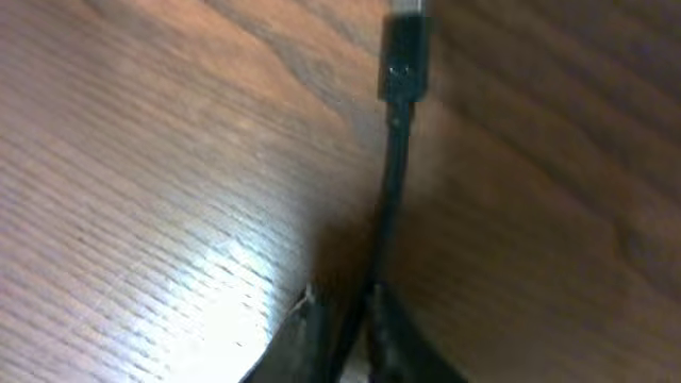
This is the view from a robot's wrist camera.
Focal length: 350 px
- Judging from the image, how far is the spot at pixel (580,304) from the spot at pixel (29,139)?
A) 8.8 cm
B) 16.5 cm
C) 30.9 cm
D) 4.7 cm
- B) 16.5 cm
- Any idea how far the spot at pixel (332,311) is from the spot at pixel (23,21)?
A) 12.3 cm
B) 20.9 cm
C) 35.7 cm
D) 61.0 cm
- A) 12.3 cm
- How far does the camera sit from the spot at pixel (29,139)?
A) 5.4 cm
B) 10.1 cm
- B) 10.1 cm
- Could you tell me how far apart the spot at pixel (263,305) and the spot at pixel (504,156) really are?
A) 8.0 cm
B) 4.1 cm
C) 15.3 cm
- A) 8.0 cm
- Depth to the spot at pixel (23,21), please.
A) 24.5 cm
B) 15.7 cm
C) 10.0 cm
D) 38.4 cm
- C) 10.0 cm
